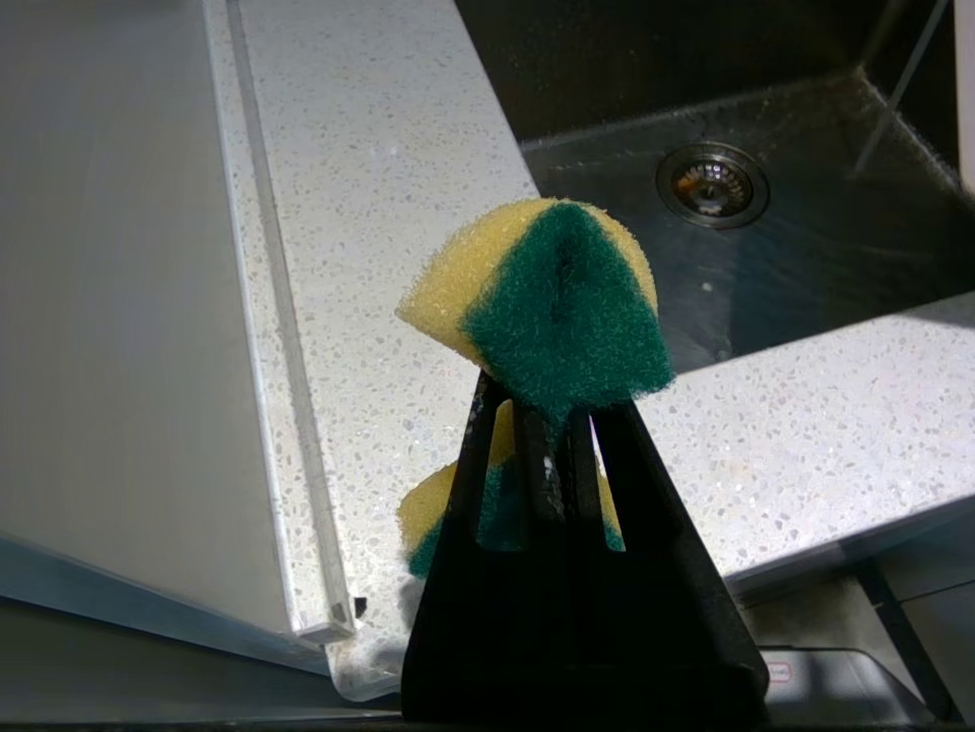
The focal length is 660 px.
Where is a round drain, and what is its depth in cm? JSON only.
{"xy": [713, 189], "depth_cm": 69.6}
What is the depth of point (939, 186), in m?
0.689
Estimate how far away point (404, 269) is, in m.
0.372
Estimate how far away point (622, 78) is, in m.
0.680
